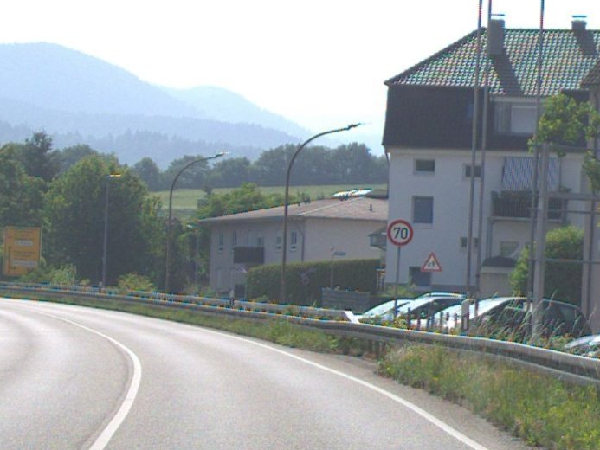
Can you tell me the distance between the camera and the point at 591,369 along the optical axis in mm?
31074

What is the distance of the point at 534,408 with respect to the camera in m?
31.3

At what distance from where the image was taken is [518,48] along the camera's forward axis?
6475cm

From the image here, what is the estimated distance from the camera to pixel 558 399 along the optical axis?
31.8 metres

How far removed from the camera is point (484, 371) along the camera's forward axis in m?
39.0

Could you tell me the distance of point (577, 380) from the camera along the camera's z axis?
32667mm

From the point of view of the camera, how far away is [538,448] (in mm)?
27189
